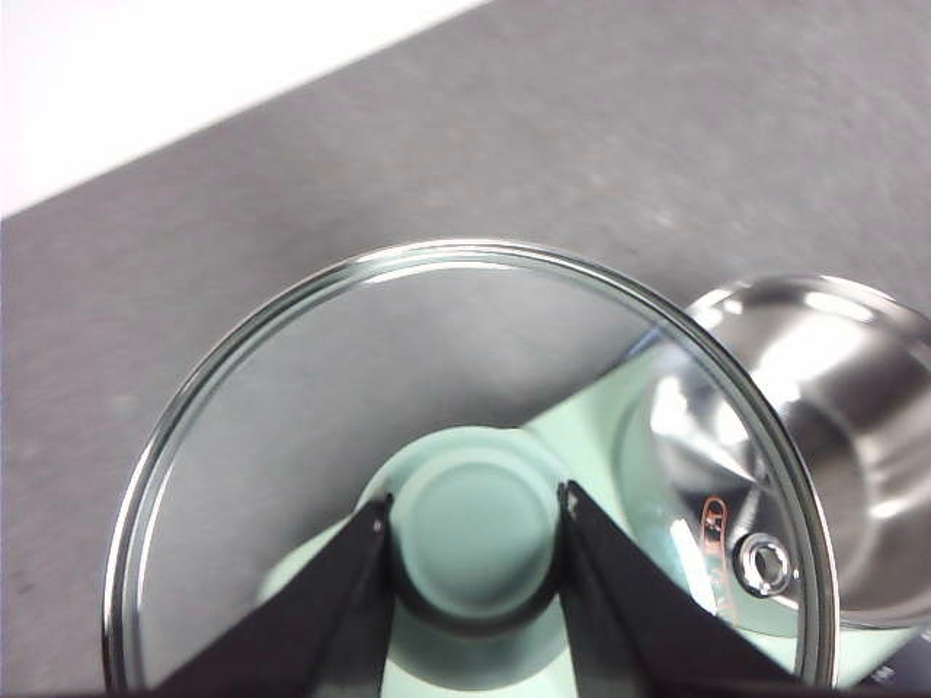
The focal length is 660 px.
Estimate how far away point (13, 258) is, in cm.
50.1
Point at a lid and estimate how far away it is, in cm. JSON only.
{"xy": [457, 377], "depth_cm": 45.2}
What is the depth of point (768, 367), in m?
0.35
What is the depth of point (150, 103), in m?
0.51
